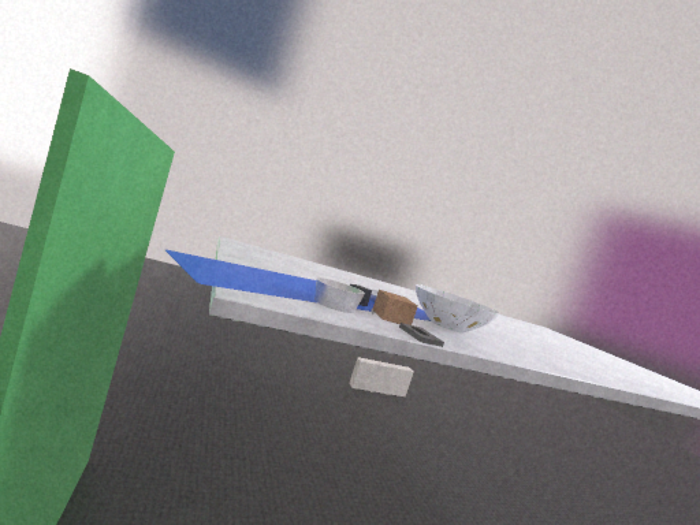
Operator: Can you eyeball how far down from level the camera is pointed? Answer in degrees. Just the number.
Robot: 4
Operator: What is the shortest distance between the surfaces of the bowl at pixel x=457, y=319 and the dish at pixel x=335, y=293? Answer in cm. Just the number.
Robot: 18.3
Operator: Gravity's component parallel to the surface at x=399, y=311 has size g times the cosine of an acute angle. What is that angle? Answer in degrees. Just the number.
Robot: 0
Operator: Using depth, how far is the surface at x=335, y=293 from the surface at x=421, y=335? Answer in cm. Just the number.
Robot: 17.1
